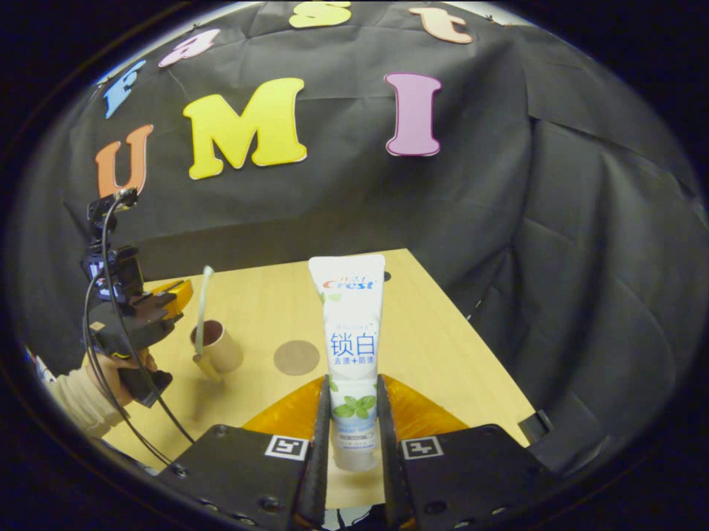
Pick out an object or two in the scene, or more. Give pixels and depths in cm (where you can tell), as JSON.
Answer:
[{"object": "toothbrush", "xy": [202, 308]}, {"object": "desk", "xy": [444, 353], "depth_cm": 41.3}, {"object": "cup", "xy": [218, 346], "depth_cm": 33.5}, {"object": "coaster", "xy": [296, 358], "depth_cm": 41.2}, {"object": "toothpaste", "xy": [351, 346], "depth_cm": 12.0}]

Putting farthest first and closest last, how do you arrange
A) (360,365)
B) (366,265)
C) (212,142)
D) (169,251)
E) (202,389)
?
1. (169,251)
2. (212,142)
3. (202,389)
4. (366,265)
5. (360,365)

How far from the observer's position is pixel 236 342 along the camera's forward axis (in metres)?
0.438

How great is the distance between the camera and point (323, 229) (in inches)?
27.21

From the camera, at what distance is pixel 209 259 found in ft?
2.170

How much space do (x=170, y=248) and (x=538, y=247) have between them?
117.7cm

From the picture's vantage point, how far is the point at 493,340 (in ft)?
2.692

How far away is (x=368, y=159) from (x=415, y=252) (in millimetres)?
382

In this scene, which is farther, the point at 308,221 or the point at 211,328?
the point at 308,221

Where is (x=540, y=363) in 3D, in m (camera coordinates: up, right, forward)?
(-0.387, 0.656, 0.566)

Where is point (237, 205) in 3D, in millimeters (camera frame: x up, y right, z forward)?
(196, -333, 596)

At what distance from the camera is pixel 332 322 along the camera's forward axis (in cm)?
12.4

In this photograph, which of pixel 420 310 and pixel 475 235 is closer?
pixel 420 310

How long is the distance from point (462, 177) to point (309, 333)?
649 millimetres

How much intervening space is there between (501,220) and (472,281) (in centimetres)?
28.6

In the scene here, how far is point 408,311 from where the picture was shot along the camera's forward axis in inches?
20.77

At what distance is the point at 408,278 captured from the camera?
0.645 m

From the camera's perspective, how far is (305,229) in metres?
0.679
